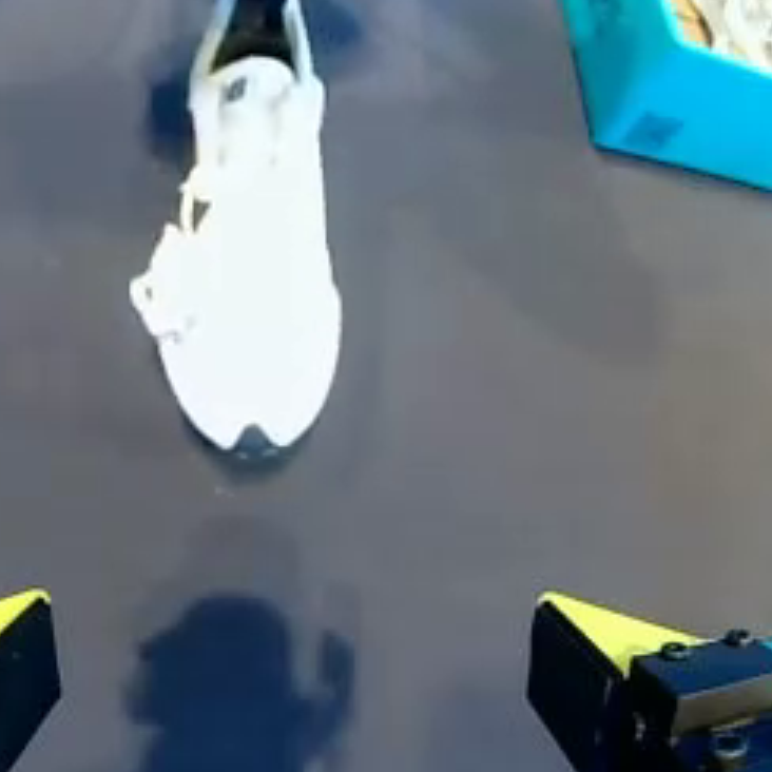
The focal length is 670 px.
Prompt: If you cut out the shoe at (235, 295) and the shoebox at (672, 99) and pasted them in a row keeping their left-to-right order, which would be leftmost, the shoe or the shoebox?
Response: the shoe

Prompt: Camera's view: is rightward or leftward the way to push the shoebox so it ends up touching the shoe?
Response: leftward

